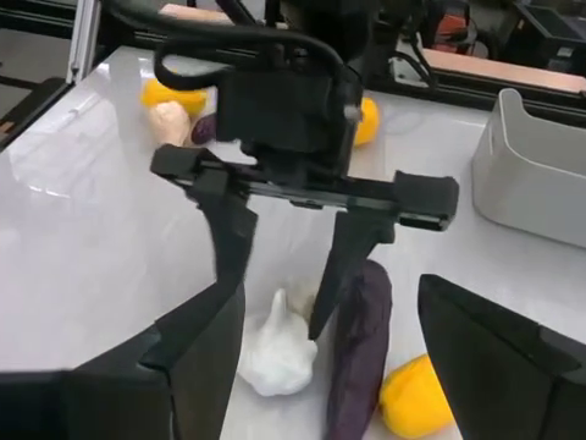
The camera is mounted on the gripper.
<question>Tell me the horizontal and vertical moves to align the end effector with the dark purple eggplant at pixel (360, 346). Report lengths in cm. Answer in a sentence.</question>
<answer>To point right at the dark purple eggplant at pixel (360, 346), I need to shift 3.1 centimetres to the right and 10.7 centimetres down.</answer>
<question>Compute the lateral displacement of the yellow fruit at pixel (192, 104) from the center of the fingertips. Report lengths in cm. Answer in a sentence.</question>
<answer>The lateral shift required before the jaws line up with the yellow fruit at pixel (192, 104) is 12.4 centimetres to the left.</answer>
<question>Please report the distance between the lens and the yellow fruit at pixel (192, 104). Report lengths in cm. Answer in a sentence.</question>
<answer>The yellow fruit at pixel (192, 104) lies at roughly 43.2 centimetres from the camera.</answer>
<question>Would the dark purple eggplant at pixel (360, 346) remain out ahead of the end effector after it moves 6 centimetres forward? True or false?</question>
<answer>True</answer>
